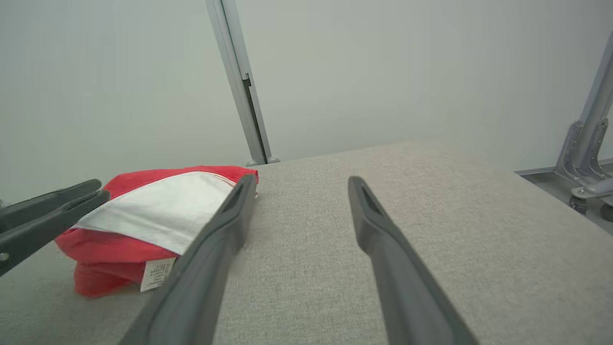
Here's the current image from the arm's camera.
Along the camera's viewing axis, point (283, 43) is 59.5 centimetres out.
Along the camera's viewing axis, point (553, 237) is 21.6 centimetres out.
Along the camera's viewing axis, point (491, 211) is 25.5 centimetres out.
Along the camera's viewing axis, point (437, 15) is 55.9 centimetres out.
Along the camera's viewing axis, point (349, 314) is 18.3 centimetres out.
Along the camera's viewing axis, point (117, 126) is 68.5 centimetres out.
